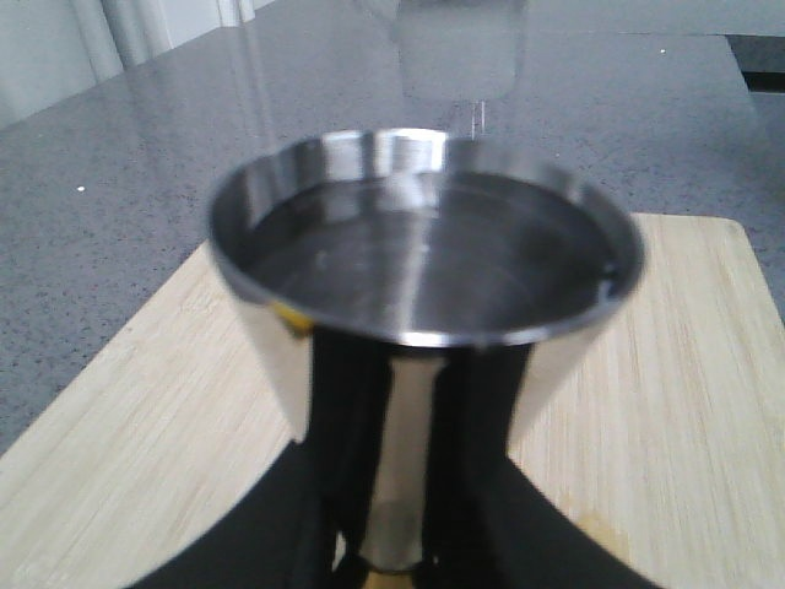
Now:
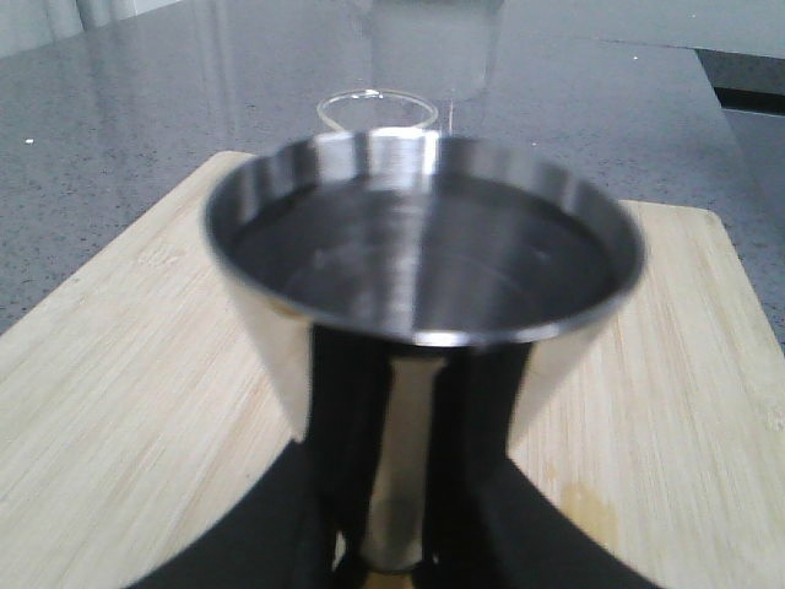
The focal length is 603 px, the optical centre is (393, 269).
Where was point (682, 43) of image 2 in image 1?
[712, 30]
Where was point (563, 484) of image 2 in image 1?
[579, 512]
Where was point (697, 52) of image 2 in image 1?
[727, 38]
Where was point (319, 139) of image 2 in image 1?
moved
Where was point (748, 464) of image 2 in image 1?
[761, 487]
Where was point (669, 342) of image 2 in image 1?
[686, 364]
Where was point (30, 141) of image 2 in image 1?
[81, 189]
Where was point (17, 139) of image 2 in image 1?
[70, 187]
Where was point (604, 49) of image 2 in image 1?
[630, 44]
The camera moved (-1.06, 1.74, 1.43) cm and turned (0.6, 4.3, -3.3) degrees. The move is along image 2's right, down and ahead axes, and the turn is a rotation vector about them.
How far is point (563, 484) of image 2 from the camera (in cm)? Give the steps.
Match in image 1: (579, 512)
Lens distortion: small
Corrected for the turn = (579, 512) rotated by (-0.6, -4.3, 3.3) degrees = (517, 524)
Shift in x = 517 − 563 = -46 px
Pixels from centre = 517 − 393 = 124 px
Depth = (focal length × move right − pixels from centre × move ahead) / shift = (603 × (-1.06) − 124 × 1.43) / (-46) = (-639.18 − 177.32) / (-46) = -816.5 / (-46) = 17.8 cm
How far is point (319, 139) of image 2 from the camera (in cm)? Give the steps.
Match in image 1: it moved, so can't triangulate
Estimated depth ≈ 9.1 cm
